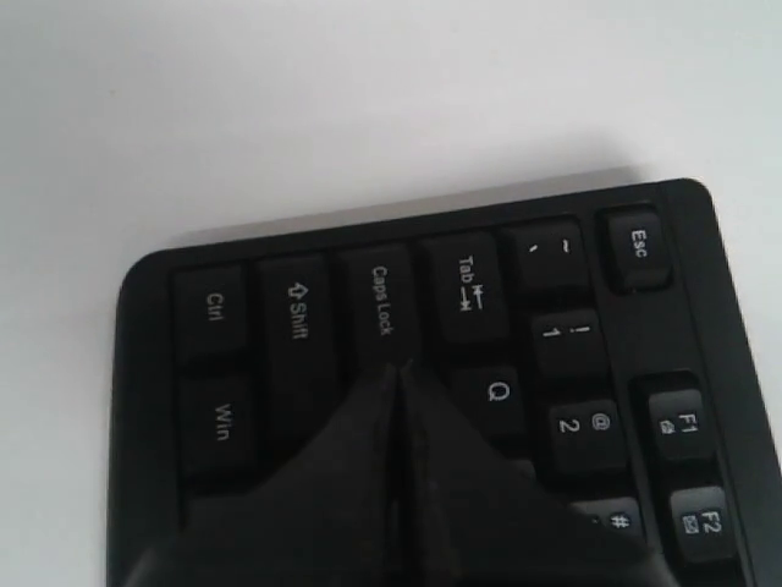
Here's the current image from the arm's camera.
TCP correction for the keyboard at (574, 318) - 3.9 centimetres to the right / 1.8 centimetres up
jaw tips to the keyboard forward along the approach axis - 1.7 centimetres
